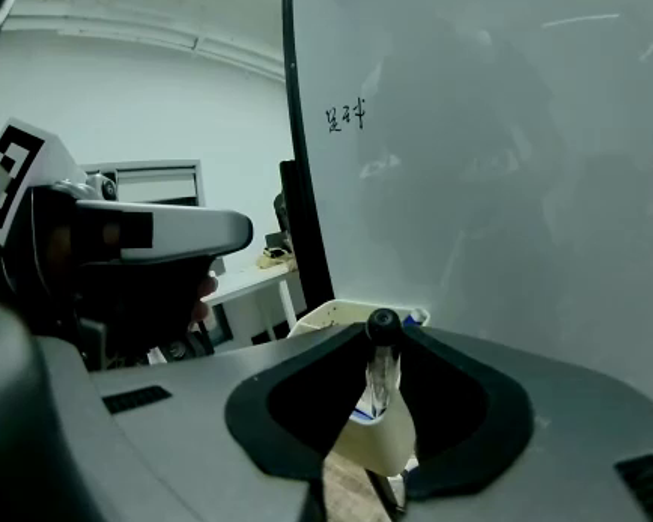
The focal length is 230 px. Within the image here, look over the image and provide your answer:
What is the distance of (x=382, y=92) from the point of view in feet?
0.509

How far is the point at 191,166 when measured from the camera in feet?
6.596

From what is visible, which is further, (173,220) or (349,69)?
(349,69)

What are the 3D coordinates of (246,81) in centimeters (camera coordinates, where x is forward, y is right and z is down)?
(210.5, -102.3, -193.7)

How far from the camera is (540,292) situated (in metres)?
0.121

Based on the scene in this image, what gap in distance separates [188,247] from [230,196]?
91.69 inches

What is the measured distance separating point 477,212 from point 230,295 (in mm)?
1606

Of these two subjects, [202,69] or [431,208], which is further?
[202,69]

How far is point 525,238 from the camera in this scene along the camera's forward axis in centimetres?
11.9

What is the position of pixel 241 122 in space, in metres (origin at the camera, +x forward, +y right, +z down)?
(2.166, -0.977, -1.419)

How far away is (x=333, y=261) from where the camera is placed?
0.252 meters

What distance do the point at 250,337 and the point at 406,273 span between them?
8.195 ft

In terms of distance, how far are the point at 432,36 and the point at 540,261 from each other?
19.5 centimetres

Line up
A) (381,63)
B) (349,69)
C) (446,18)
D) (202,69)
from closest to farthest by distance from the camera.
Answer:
1. (446,18)
2. (381,63)
3. (349,69)
4. (202,69)

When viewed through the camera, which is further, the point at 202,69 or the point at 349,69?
the point at 202,69

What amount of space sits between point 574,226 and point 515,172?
0.187 ft

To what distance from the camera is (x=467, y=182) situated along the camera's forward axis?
0.136m

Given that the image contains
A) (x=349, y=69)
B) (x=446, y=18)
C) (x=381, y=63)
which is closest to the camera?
(x=446, y=18)

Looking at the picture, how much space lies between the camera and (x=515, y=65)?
8.2 centimetres

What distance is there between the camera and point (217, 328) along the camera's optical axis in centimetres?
228.4

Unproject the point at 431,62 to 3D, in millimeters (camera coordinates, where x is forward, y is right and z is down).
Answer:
(120, 73, -152)

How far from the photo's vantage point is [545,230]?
0.108m

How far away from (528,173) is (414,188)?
0.088 m
